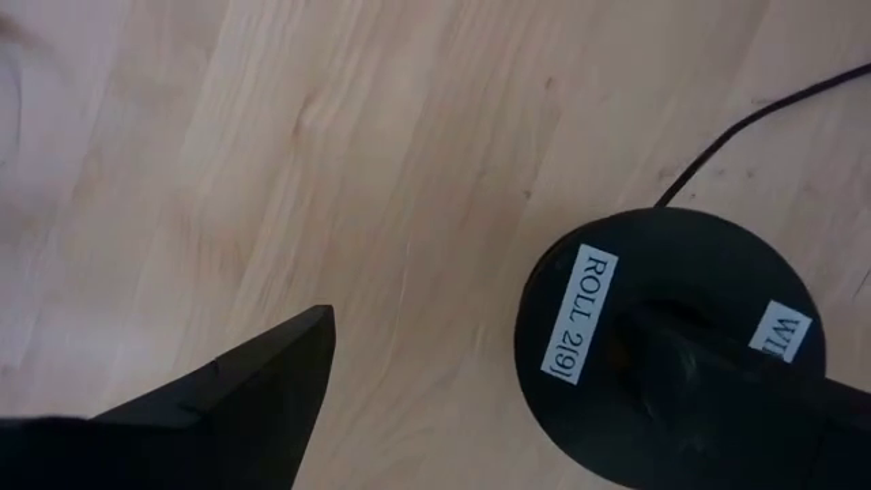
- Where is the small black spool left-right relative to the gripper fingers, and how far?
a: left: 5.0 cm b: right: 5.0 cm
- b
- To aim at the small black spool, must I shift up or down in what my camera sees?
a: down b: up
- b
